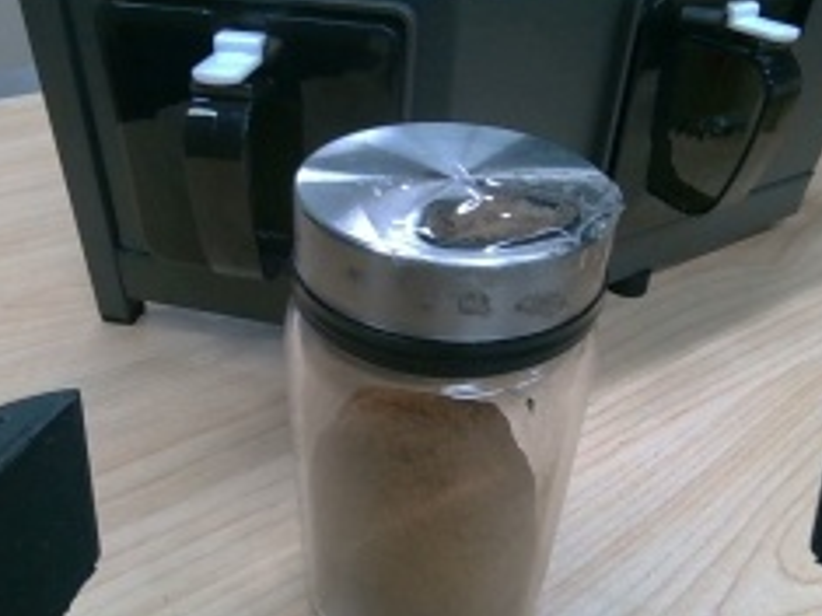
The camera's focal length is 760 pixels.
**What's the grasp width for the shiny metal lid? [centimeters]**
4.9 centimetres

